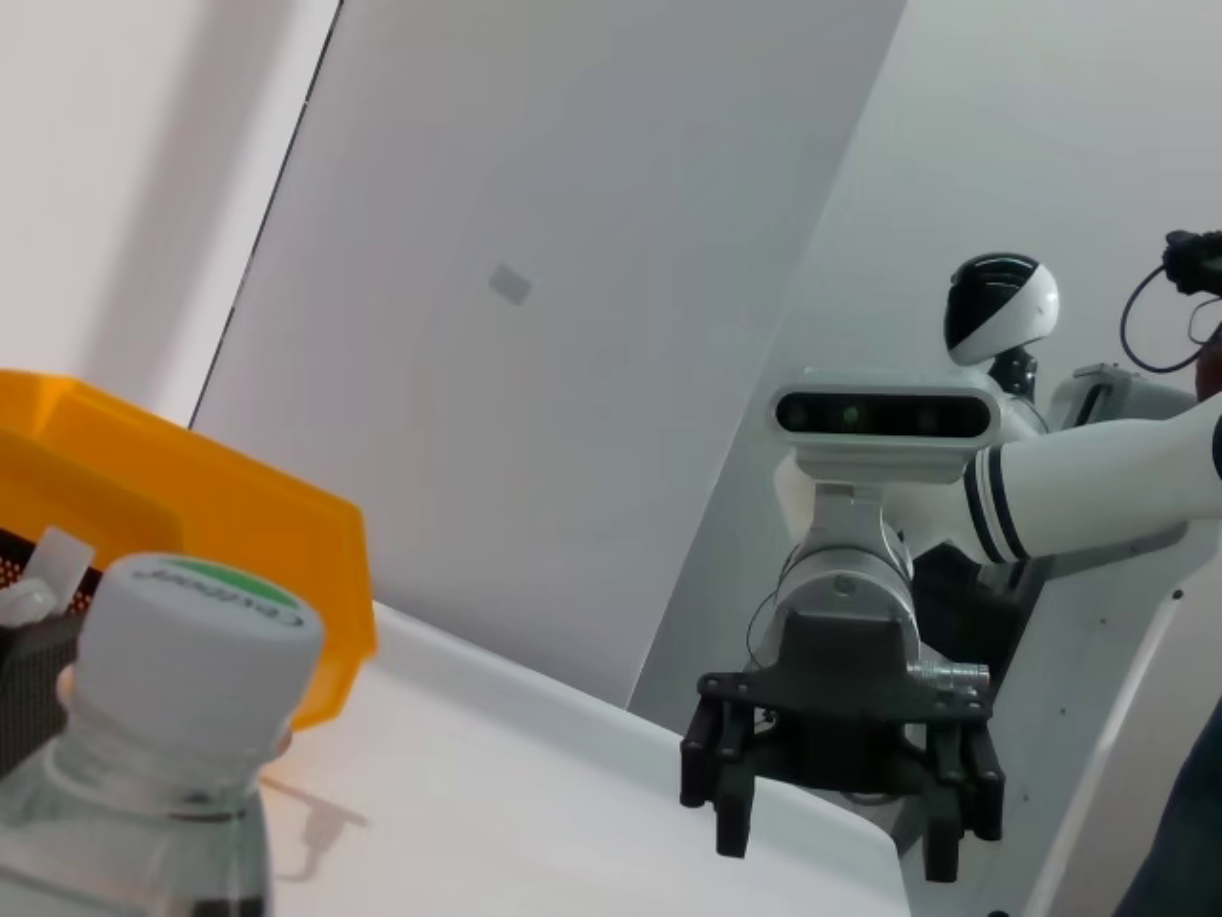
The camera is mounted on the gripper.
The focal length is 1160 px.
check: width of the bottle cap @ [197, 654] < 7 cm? yes
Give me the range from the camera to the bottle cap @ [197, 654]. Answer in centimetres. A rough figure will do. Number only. 16
